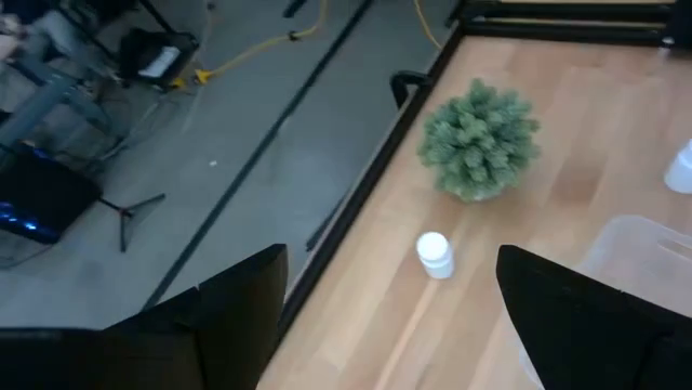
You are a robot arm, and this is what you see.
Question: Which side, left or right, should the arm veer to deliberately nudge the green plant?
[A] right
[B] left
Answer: [A]

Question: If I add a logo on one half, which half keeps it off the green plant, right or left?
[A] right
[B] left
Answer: [B]

